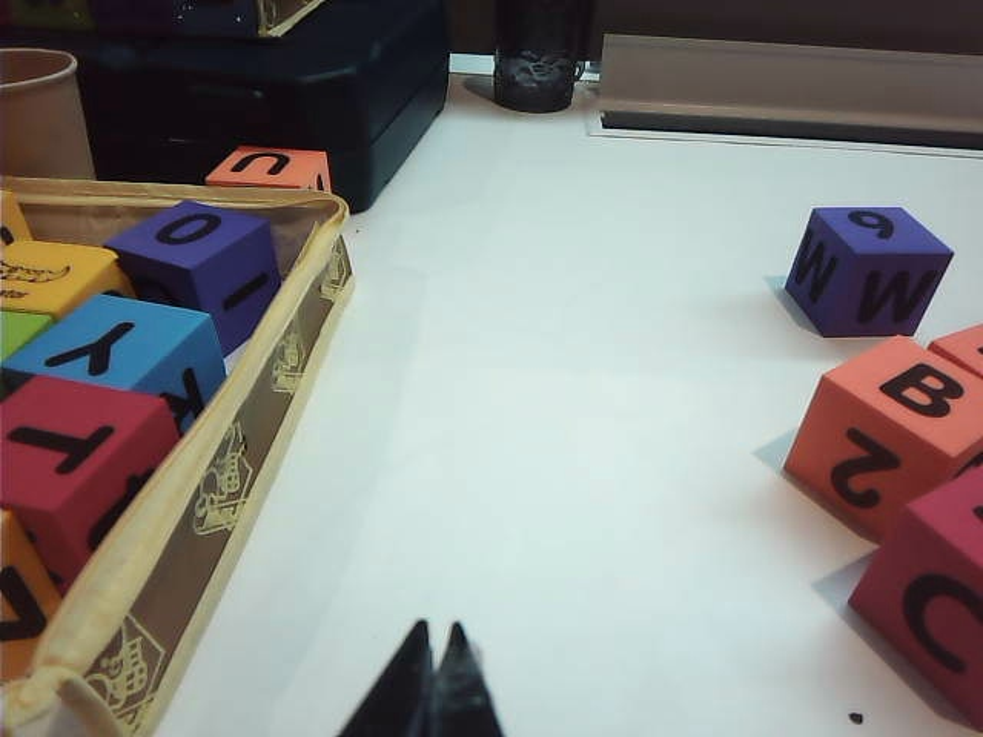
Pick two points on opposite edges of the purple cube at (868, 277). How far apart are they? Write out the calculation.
Actual size ≈ 6.7 cm
Edge pixels: (868, 208), (868, 335)
Size in the image = 335 − 208 = 127 px
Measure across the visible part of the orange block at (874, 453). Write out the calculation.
Actual size ≈ 7.0 cm
Edge pixels: (832, 506), (949, 361)
Size in the image = √((949 − 832)² + (506 − 361)²) = 186 px
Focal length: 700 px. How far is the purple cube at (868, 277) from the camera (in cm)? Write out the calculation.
Distance = focal length × actual size / size in the image = 700 × 6.7 / 127 = 36.9 cm
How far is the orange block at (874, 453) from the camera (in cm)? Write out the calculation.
Distance = focal length × actual size / size in the image = 700 × 7.0 / 186 = 26.3 cm
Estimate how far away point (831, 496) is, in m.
0.271
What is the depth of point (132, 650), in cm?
18.6
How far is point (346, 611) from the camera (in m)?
0.230
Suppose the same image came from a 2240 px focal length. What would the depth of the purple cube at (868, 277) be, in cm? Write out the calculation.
Distance = focal length × actual size / size in the image = 2240 × 6.7 / 127 = 118.2 cm
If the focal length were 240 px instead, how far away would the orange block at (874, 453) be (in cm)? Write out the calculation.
Distance = focal length × actual size / size in the image = 240 × 7.0 / 186 = 9.0 cm
